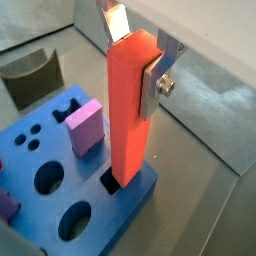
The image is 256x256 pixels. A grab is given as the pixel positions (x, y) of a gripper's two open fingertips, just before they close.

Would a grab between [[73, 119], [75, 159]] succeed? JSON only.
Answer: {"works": true}

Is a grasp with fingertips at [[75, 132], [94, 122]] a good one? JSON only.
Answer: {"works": false, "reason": "too_narrow"}

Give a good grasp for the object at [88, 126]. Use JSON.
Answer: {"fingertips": [[65, 148], [104, 115]]}

